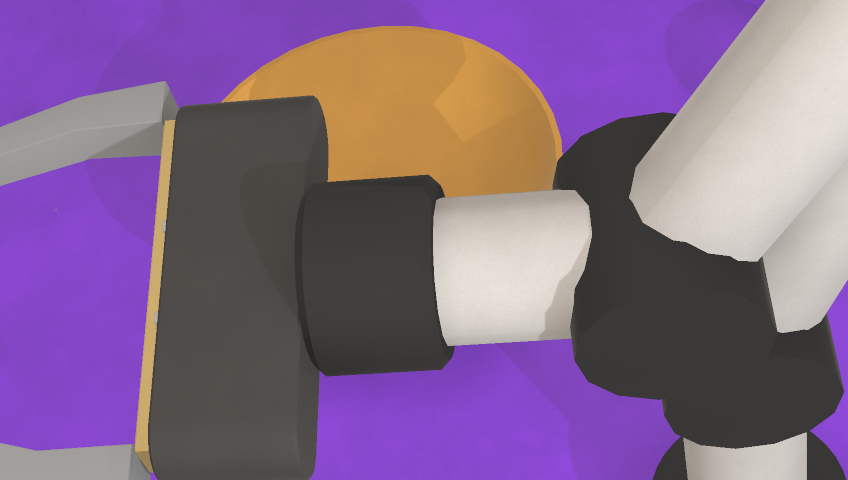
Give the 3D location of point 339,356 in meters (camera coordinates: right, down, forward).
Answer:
(-0.027, 0.037, 0.621)

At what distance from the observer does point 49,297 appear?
3.202 feet

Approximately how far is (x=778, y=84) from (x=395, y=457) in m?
0.384

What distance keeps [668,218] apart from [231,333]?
0.142 meters

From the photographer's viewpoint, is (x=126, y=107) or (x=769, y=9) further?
(x=126, y=107)

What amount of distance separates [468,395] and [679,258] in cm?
32.8

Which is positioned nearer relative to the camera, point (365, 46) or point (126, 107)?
point (126, 107)

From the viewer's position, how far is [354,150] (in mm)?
989

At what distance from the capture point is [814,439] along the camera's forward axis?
0.826m

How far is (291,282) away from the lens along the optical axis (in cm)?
62.5

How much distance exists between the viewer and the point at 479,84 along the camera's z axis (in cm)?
96.5

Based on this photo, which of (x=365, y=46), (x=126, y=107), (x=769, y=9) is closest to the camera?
(x=769, y=9)

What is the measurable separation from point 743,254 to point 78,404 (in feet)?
1.438

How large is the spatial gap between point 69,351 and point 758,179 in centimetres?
47.5

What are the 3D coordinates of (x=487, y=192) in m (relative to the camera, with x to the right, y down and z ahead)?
(0.031, -0.023, 0.960)

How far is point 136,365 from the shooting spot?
94.4 centimetres

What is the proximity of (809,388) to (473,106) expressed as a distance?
1.087 feet

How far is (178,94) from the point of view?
103.9cm

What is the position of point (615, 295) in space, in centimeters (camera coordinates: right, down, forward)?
(5.8, 1.7, 58.9)

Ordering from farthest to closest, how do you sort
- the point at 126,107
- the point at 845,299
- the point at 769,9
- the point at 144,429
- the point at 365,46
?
the point at 365,46 → the point at 845,299 → the point at 126,107 → the point at 144,429 → the point at 769,9

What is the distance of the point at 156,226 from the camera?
65.2 cm

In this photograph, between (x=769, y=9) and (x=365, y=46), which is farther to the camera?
(x=365, y=46)

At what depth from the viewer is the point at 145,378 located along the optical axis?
624mm
